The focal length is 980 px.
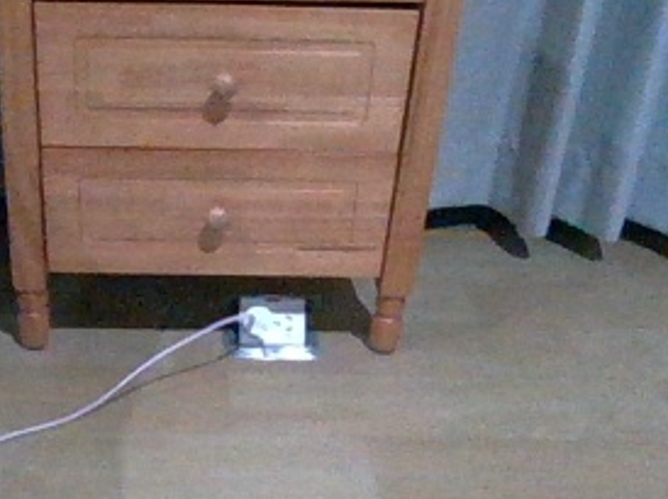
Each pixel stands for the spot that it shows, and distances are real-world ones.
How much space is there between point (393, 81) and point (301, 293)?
372mm

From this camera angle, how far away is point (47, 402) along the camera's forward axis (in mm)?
993

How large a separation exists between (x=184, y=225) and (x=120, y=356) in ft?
0.613

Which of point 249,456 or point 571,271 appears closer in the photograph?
point 249,456

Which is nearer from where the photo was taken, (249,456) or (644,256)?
(249,456)

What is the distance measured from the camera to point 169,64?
95.6 cm

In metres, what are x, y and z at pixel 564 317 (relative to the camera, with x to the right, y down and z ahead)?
(0.287, 0.090, 1.293)

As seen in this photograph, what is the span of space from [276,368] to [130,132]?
314mm

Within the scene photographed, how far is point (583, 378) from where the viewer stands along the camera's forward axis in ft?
3.780

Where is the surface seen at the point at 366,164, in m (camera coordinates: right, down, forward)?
(0.030, -0.084, 1.025)

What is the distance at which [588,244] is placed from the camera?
152.0 centimetres

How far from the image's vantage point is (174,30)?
0.946 m

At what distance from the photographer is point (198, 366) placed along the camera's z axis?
1.095m

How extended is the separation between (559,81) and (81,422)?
0.780 metres

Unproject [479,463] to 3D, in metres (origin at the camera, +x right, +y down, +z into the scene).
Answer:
(0.142, 0.213, 0.979)

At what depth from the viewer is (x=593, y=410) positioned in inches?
43.06

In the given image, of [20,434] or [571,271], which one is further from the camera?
[571,271]

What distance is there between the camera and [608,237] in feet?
4.800

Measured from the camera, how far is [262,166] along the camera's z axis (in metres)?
1.011

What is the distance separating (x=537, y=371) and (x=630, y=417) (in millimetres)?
115

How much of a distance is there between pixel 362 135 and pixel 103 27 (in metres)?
0.274
